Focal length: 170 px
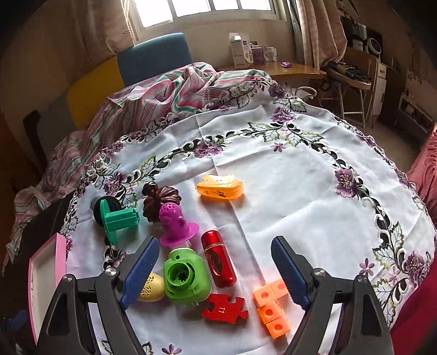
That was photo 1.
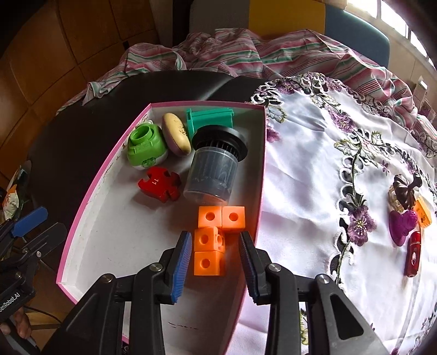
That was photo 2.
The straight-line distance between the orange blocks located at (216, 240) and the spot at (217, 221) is 16mm.
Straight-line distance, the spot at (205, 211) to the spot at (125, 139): 163mm.
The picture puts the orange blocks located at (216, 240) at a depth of 129mm.
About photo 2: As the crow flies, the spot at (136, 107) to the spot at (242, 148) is 297mm.
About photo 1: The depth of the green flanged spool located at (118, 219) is 229mm.
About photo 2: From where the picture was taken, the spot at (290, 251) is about 142mm away.
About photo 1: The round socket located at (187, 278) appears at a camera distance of 150mm.
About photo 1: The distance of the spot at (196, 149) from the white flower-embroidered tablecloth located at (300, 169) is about 214mm.
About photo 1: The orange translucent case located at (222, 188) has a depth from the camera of 240mm.
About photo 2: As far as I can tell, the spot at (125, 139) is 207mm from the camera.
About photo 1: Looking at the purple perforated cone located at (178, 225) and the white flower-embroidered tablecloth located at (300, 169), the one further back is the white flower-embroidered tablecloth.
